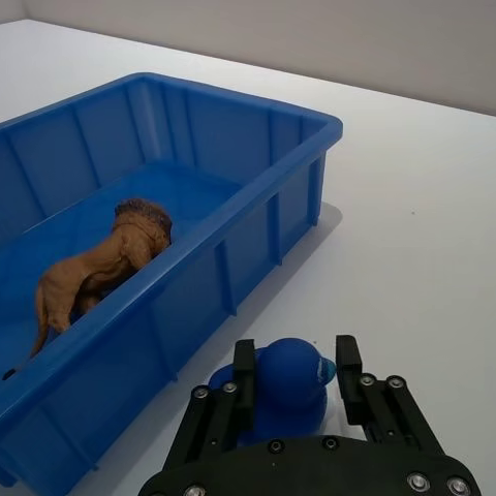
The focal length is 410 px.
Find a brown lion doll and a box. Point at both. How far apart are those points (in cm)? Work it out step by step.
Brown lion doll: at (101, 269), depth ≈ 21.6 cm
Box: at (256, 238), depth ≈ 22.4 cm
Offset across the image ≈ 8.4 cm
Depth offset = 22.4 − 21.6 = 0.8 cm
Total distance = √(offset across the image² + depth offset²) = √(8.4² + 0.8²) = 8.4 cm
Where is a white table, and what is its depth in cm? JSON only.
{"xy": [493, 228], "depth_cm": 29.4}
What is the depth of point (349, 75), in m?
0.492
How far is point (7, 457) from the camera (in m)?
0.127
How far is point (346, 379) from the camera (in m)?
0.153
